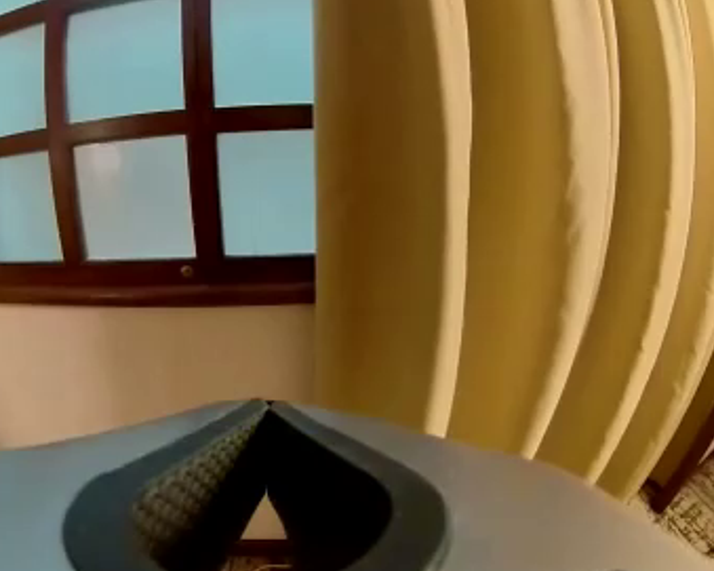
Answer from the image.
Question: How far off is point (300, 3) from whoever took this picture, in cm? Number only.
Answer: 39.5

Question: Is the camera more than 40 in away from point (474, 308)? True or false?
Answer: False.

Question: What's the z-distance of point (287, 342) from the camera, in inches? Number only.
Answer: 23.1

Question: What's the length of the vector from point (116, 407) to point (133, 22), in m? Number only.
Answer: 0.770

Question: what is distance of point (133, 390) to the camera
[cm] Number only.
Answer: 54.5

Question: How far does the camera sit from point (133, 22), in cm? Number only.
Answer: 32.4

